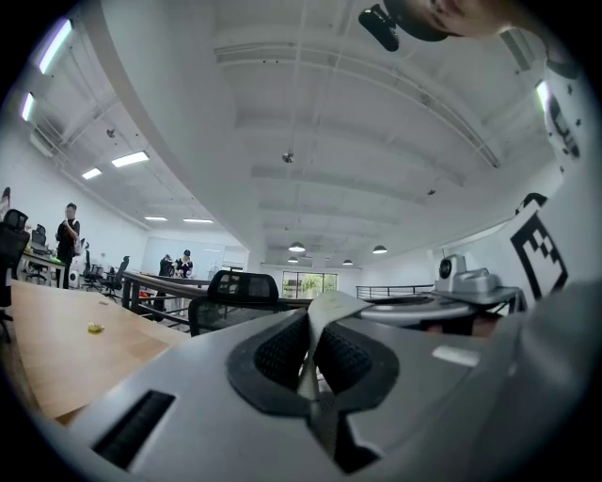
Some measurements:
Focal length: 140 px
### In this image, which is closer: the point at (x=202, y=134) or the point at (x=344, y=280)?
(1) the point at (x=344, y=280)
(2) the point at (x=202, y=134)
(2)

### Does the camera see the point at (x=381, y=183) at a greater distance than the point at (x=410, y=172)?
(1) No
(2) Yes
(2)

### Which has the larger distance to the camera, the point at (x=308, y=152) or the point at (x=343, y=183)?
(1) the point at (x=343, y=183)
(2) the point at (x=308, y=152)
(1)

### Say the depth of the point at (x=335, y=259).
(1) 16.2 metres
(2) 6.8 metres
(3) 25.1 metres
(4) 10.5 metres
(2)

